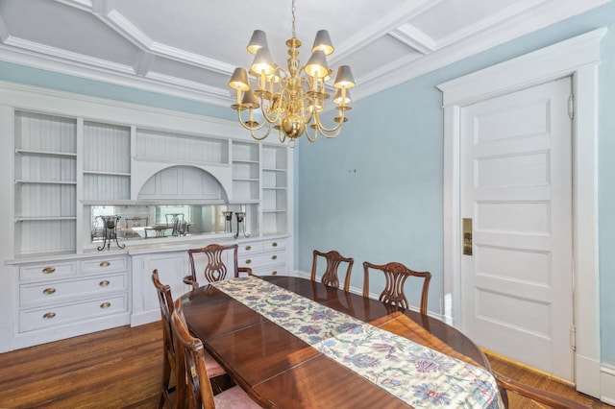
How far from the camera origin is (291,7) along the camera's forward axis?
2205 millimetres

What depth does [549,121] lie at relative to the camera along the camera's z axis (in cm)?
218

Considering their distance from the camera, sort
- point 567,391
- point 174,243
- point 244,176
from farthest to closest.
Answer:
1. point 244,176
2. point 174,243
3. point 567,391

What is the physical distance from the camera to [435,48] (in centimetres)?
270

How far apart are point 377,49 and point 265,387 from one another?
2858mm

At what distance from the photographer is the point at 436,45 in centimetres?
268

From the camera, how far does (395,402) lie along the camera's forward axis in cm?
93

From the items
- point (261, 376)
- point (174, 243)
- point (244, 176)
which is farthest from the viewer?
point (244, 176)

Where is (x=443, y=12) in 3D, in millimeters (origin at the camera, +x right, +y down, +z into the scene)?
(1050, -1481, 2270)

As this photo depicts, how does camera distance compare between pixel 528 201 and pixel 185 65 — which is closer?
pixel 528 201

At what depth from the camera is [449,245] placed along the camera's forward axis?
2.71m

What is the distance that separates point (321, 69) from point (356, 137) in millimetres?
1954

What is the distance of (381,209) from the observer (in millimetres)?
3307

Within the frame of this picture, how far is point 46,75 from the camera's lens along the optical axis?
114 inches

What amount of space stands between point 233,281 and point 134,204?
1914 mm

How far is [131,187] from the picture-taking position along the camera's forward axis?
10.5ft

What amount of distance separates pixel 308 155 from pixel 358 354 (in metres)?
3.45

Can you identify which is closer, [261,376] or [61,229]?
[261,376]

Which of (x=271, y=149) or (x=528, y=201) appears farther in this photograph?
(x=271, y=149)

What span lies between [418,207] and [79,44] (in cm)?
355

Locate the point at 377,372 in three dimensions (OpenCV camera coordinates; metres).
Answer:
(0.26, 0.62, 1.09)

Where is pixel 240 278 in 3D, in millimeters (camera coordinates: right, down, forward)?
(-560, 624, 2463)

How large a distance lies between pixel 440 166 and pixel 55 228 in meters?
3.94
